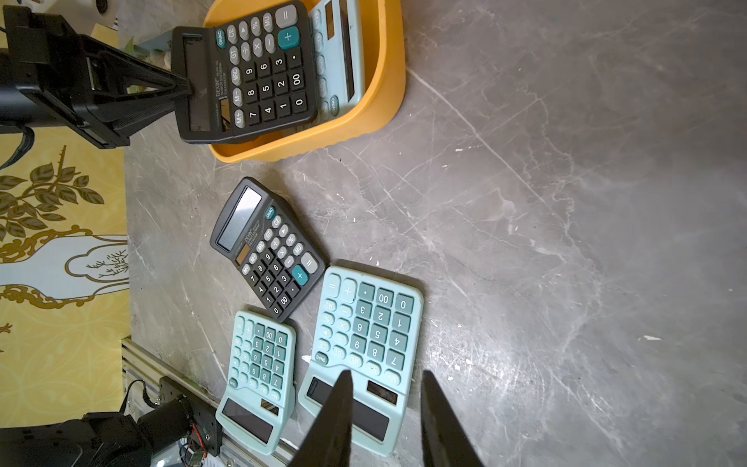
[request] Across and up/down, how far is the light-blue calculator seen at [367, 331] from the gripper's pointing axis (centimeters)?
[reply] 1.5 centimeters to the left and 11.7 centimeters down.
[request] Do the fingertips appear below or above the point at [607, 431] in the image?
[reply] Above.
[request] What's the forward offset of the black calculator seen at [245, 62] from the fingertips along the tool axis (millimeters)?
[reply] About 262 millimeters.
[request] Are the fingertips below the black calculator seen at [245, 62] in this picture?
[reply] Yes.
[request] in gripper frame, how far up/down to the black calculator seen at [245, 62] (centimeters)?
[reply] 11.7 centimeters up.
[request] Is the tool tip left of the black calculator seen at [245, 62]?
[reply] No.
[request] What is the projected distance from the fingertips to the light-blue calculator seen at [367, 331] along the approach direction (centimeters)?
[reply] About 13.9 centimeters.
